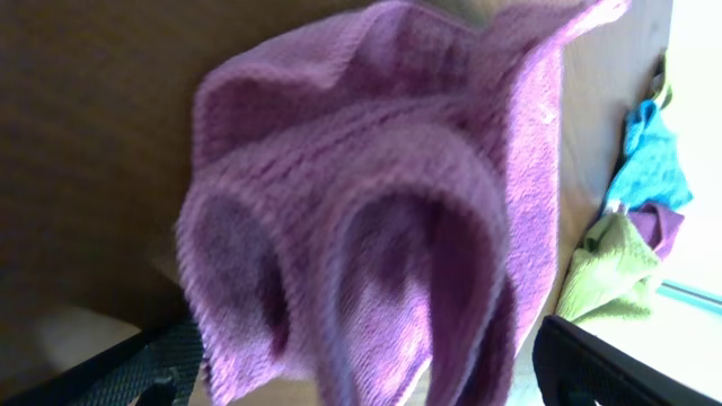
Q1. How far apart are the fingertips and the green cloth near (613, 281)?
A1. 440 mm.

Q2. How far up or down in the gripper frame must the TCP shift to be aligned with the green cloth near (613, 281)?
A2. Down by 194 mm.

